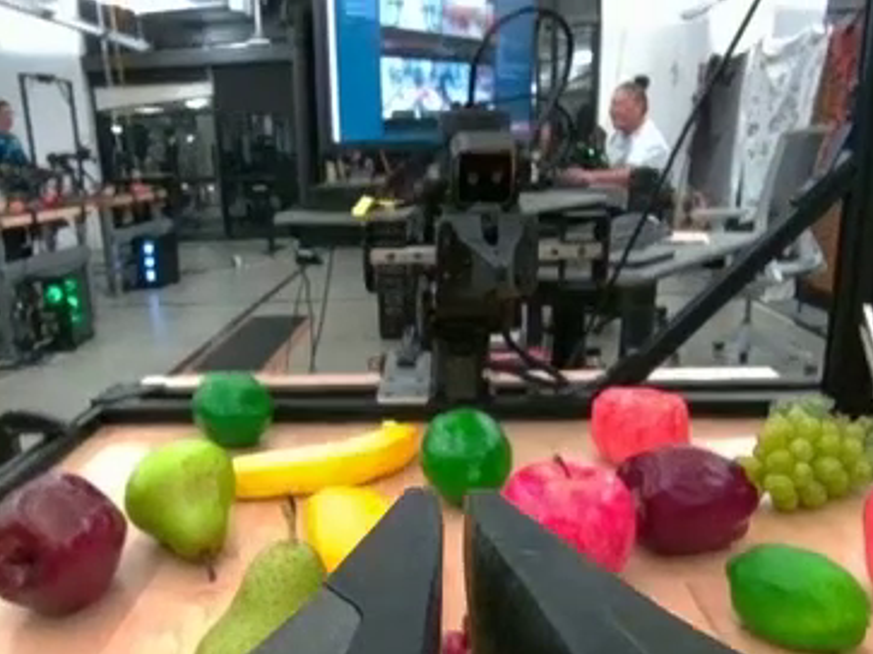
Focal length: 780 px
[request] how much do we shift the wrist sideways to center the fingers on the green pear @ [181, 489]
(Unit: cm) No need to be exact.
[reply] left by 14
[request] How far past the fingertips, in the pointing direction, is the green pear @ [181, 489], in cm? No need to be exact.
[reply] 36
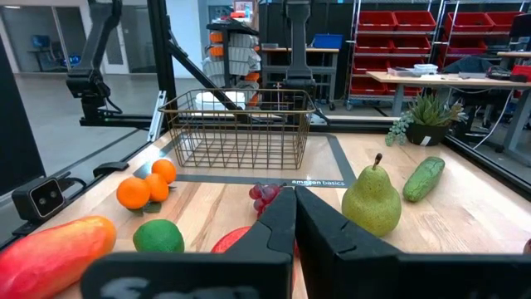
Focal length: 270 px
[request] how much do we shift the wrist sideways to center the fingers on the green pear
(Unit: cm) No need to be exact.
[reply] right by 11
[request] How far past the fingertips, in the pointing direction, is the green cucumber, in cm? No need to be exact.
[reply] 29
